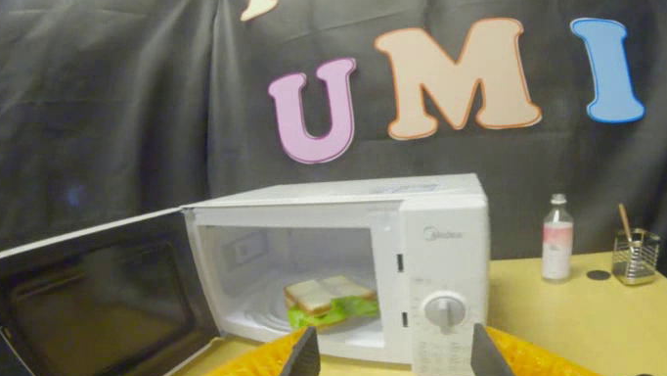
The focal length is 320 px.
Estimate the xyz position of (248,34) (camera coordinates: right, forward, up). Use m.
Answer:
(-0.318, 0.946, 0.591)

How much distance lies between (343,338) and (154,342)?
26.7 centimetres

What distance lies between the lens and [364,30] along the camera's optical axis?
73.3cm

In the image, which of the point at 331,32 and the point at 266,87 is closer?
the point at 331,32

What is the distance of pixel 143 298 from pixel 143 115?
77.4 cm

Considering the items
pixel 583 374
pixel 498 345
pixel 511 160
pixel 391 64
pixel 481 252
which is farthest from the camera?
pixel 391 64

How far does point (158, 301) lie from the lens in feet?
1.181

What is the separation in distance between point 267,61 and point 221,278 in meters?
0.751

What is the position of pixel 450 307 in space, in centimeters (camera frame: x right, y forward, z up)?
(10.7, 26.3, -13.0)

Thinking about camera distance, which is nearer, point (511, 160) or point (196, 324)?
point (196, 324)

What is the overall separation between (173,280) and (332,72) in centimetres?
66.5

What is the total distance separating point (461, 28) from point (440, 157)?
14.29 inches

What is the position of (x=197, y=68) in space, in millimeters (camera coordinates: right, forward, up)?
(-527, 1019, 496)

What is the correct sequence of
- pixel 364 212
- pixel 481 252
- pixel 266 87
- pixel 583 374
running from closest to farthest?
pixel 583 374, pixel 481 252, pixel 364 212, pixel 266 87

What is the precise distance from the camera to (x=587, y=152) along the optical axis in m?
0.522

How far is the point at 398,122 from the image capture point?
28.32 inches

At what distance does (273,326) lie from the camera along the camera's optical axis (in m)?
0.412

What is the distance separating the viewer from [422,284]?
27.5cm

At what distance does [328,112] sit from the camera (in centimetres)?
81.2

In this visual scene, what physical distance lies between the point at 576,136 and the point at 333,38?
0.677 m

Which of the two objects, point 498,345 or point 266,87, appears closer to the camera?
point 498,345

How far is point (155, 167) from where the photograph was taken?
3.011ft

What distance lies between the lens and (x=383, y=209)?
0.986 feet
